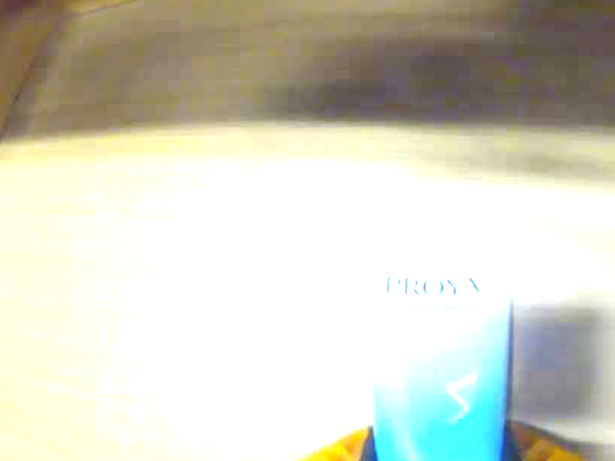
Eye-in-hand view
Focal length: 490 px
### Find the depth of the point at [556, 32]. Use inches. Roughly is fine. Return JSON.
{"estimate_in": 6}

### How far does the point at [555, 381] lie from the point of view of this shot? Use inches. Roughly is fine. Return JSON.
{"estimate_in": 5}

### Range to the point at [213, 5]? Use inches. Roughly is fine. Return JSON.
{"estimate_in": 8}

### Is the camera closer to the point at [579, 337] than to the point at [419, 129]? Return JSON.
{"estimate": true}

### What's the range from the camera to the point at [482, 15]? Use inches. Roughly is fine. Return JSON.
{"estimate_in": 6}

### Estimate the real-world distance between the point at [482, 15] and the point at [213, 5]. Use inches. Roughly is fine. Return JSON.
{"estimate_in": 5}

